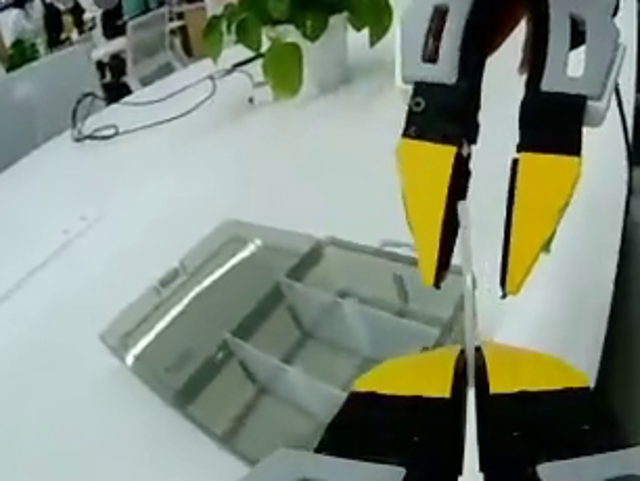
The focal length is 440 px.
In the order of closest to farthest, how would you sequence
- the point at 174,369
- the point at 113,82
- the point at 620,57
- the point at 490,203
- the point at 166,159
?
the point at 620,57
the point at 174,369
the point at 490,203
the point at 166,159
the point at 113,82

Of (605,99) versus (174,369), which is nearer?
(605,99)

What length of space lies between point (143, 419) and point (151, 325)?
0.071 m

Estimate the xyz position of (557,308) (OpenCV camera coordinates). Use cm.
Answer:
(15.2, 5.1, 26.0)

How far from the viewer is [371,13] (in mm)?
634

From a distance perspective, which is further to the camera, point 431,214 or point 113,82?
point 113,82

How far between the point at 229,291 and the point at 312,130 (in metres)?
0.337

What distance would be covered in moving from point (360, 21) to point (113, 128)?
57.5 cm

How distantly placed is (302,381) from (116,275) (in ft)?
0.962

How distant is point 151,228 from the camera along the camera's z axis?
485 millimetres

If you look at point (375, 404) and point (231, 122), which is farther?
point (231, 122)

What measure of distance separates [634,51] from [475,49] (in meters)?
0.745

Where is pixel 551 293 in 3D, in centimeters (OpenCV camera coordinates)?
(15.4, 4.1, 27.1)

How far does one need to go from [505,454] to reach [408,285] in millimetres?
224

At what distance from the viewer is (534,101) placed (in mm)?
122

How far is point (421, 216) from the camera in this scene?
0.462ft

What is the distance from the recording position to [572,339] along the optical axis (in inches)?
9.31

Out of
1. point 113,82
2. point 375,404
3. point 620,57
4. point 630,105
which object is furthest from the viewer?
point 113,82

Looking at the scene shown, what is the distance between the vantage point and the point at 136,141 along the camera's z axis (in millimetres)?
756

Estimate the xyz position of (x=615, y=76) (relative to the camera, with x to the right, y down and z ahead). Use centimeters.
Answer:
(9.6, -5.3, 11.4)

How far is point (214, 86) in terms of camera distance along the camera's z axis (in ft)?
3.075

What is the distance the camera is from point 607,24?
0.367 feet

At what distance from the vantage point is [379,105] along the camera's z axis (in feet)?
2.024
